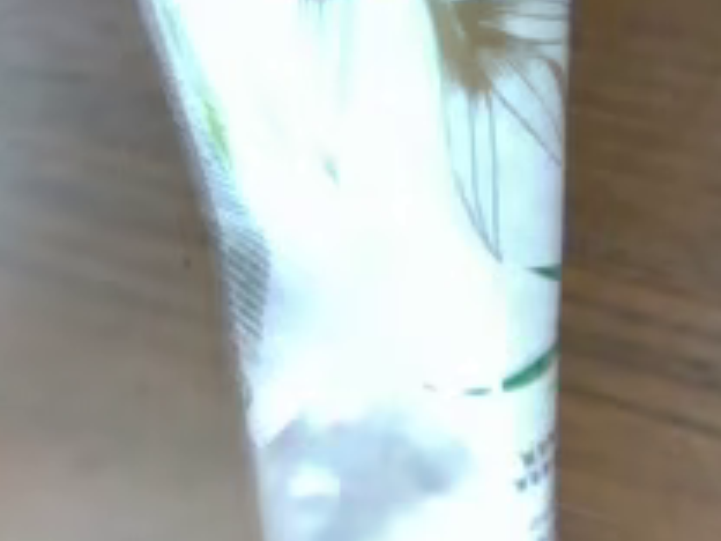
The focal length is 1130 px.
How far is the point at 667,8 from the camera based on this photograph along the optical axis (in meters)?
0.143

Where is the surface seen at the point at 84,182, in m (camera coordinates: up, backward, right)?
(0.016, -0.209, -0.050)

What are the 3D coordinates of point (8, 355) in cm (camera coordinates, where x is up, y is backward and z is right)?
(-1.9, -25.3, -7.7)

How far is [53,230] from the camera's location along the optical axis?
221 mm

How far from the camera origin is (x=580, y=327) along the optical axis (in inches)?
7.19

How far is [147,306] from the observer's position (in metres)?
0.224

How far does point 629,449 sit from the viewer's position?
0.195 meters

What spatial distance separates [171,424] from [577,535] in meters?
0.089

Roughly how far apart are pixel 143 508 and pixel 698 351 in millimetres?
147

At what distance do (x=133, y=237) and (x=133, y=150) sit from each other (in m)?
0.020

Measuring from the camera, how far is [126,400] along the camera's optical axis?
0.247 metres

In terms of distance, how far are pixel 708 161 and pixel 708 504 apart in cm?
7.1

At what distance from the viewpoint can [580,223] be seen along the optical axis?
17.0cm

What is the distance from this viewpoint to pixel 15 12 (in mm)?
191

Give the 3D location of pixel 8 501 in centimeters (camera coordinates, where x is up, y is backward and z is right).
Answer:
(-5.9, -29.5, -8.9)

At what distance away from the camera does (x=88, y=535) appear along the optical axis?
0.289 m
